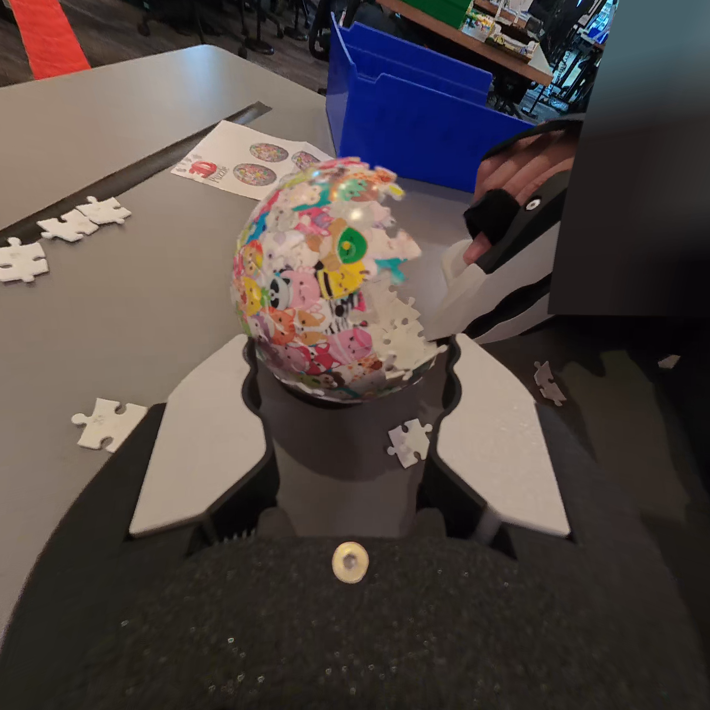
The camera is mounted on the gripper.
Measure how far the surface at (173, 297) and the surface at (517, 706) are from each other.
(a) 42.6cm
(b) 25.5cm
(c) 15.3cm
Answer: (b) 25.5cm
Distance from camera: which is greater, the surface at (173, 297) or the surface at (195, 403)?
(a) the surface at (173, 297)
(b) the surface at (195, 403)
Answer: (a) the surface at (173, 297)
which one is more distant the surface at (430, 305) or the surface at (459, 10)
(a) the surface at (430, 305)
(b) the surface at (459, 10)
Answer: (b) the surface at (459, 10)
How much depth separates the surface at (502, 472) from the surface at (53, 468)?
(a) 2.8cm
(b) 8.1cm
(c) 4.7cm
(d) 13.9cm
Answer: (b) 8.1cm
